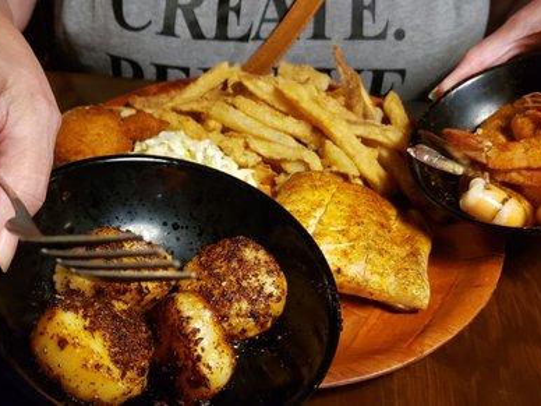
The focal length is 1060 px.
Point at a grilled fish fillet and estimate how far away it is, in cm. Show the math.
Location: (361, 239)
Edge pixels: (292, 176), (428, 300)
Size in the image = √((428 − 292)² + (300 − 176)²) = 184 px
Real size ≈ 9.8 cm
Depth = focal length × real size / size in the image = 1060 × 9.8 / 184 = 56.5 cm
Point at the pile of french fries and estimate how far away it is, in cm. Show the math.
Location: (294, 123)
Edge pixels: (133, 98), (406, 145)
Size in the image = √((406 − 133)² + (145 − 98)²) = 277 px
Real size ≈ 16.2 cm
Depth = focal length × real size / size in the image = 1060 × 16.2 / 277 = 62.0 cm
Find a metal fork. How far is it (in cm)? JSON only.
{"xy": [85, 258], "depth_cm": 45.5}
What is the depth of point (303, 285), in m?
0.511
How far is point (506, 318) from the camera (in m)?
0.556
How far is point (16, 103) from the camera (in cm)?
46.3
